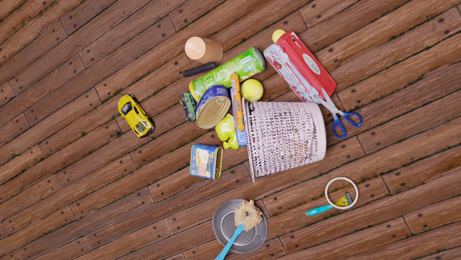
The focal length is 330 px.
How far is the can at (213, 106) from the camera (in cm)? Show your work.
Edges: (226, 87), (198, 126)
Actual size ≈ 13.7 cm
Size in pixels = √((226 − 198)² + (126 − 87)²) = 48 px
Depth = focal length × actual size / size in pixels = 330 × 13.7 / 48 = 94.2 cm
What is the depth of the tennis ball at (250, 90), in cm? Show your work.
Edges: (240, 90), (263, 90)
Actual size ≈ 6.6 cm
Size in pixels = 263 − 240 = 23 px
Depth = focal length × actual size / size in pixels = 330 × 6.6 / 23 = 94.7 cm
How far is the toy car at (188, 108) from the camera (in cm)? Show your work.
Edges: (184, 92), (193, 120)
Actual size ≈ 9.1 cm
Size in pixels = √((193 − 184)² + (120 − 92)²) = 29 px
Depth = focal length × actual size / size in pixels = 330 × 9.1 / 29 = 103.6 cm
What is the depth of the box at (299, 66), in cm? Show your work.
Edges: (273, 32), (328, 97)
Actual size ≈ 22.6 cm
Size in pixels = √((328 − 273)² + (97 − 32)²) = 85 px
Depth = focal length × actual size / size in pixels = 330 × 22.6 / 85 = 87.7 cm
